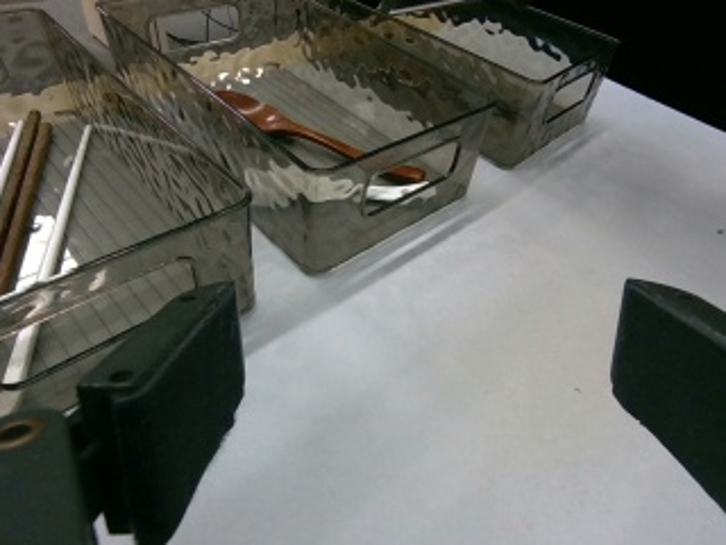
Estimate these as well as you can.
[INFO] the brown spoon at column 296, row 128 camera distance (millimeters): 383
[INFO] the brown spoon at column 296, row 128 to the table at column 500, row 375 dist (millimeters): 241
[INFO] the point at column 395, row 453 depth estimate (millimeters): 227
[INFO] the table at column 500, row 375 distance to camera (millimeters): 261
[INFO] farther from lens, the point at column 604, row 291 or the point at column 273, row 344: point at column 604, row 291
[INFO] distance camera to the point at column 661, row 307 (millimeters): 83
[INFO] far object the point at column 665, row 423 vs the point at column 182, row 246: point at column 182, row 246
[INFO] the point at column 316, row 525–the point at column 182, row 246 distance (millimeters): 128
